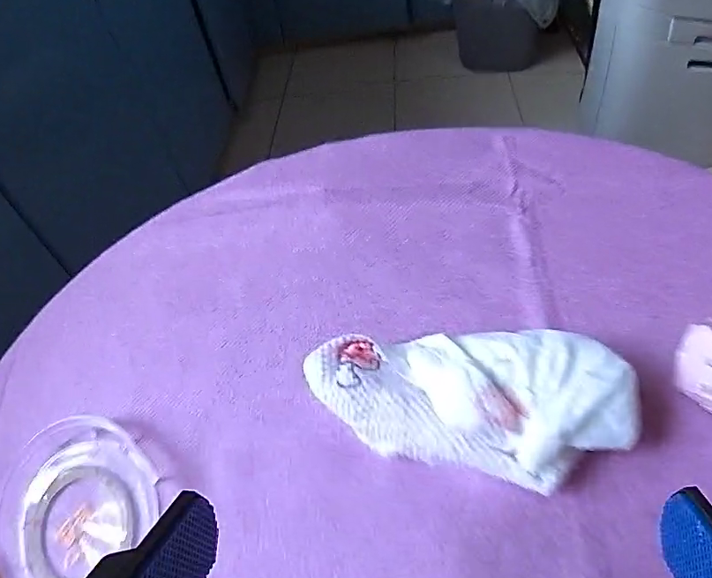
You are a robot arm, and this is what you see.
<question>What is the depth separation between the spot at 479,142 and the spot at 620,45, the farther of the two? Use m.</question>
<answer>Looks like 0.607 metres.</answer>
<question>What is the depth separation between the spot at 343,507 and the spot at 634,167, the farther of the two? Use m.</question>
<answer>Looks like 0.063 metres.</answer>
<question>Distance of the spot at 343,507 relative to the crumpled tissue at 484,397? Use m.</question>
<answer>Best guess: 0.060 metres.</answer>
